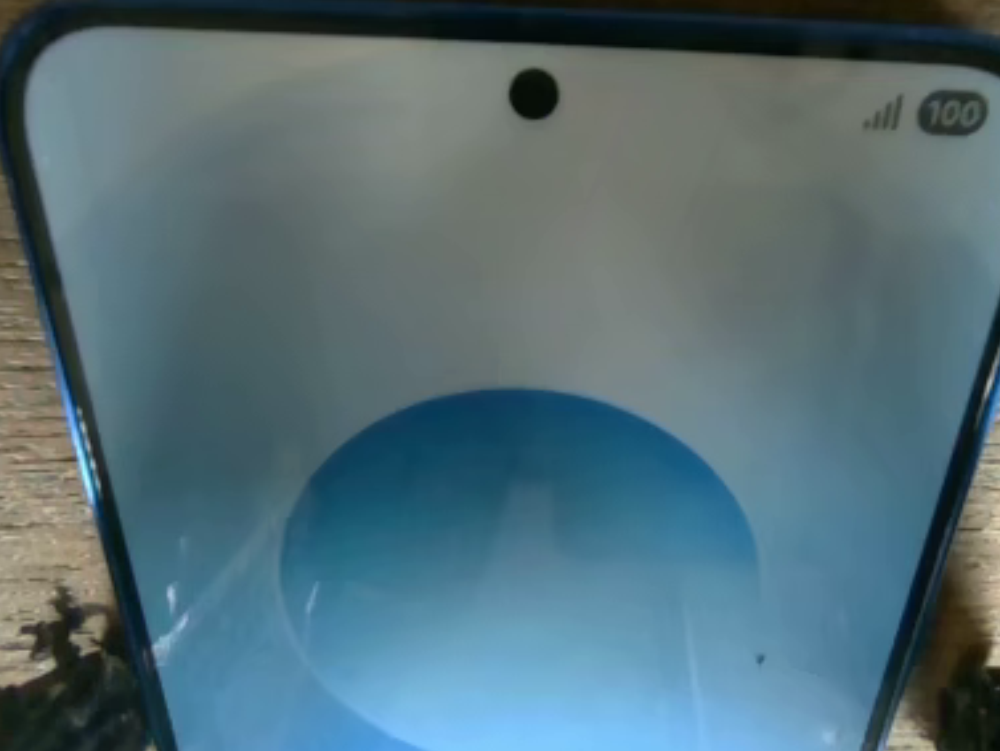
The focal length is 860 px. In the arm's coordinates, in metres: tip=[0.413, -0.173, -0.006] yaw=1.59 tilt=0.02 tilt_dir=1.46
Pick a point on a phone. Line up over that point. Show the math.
Phone: pixel (539, 290)
Where the gripper would land: (557, 707)
Error right in the picture ≈ -0.001 m
Error up in the picture ≈ 0.051 m
Picture right, in the arm's axes = (cos(yaw), sin(yaw)) = (cos(1.59), sin(1.59)) = (-0.019, 1.000)
Picture up, in the arm's axes = (-sin(yaw), cos(yaw)) = (-1.000, -0.019)
Move = error right × picture right + error up × picture up = -0.001 × (-0.019, 1.000) + 0.051 × (-1.000, -0.019) = (-0.051, -0.002) m
Target = tip + move = (0.413, -0.173) + (-0.051, -0.002) = (0.362, -0.175) m
Distance to move = √((-0.051)² + (-0.002)²) = 0.051 m
Lined up to begin with (within 0.02 m)? 0.051 ≥ 0.02, so no
